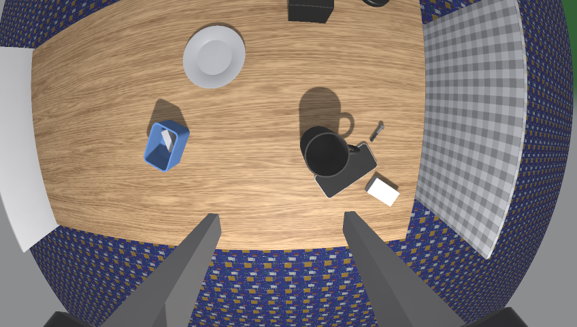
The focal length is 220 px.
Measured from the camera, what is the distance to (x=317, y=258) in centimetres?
162.7

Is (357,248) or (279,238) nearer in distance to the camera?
(357,248)

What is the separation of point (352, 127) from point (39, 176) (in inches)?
47.79

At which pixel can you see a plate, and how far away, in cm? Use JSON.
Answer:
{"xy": [213, 56], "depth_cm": 46.5}

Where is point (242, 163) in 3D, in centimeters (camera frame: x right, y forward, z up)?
(-11.3, 54.1, 0.1)

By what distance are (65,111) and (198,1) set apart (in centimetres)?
58.2

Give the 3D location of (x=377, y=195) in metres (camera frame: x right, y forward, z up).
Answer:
(0.235, 0.555, -0.085)

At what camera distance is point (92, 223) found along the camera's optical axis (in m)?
0.59

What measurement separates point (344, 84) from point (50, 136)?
40.81 inches

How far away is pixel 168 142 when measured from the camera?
1.608 feet

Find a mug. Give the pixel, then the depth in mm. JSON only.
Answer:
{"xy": [325, 151], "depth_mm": 535}

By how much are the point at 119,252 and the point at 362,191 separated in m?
2.24

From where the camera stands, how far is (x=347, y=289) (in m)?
1.75

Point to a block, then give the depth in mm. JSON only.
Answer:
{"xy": [169, 139], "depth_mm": 488}

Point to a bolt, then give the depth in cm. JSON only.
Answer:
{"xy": [377, 132], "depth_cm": 51.9}

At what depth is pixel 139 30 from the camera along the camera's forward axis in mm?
433

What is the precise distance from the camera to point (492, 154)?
46.3cm

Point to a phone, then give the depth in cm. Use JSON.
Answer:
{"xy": [350, 173], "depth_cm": 54.8}

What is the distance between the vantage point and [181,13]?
0.43 metres

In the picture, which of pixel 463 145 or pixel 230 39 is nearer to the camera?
pixel 230 39

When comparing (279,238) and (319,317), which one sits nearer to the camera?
(279,238)

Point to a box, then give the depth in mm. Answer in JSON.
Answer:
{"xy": [382, 191], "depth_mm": 552}

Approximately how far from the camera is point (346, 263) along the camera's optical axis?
1.65 metres
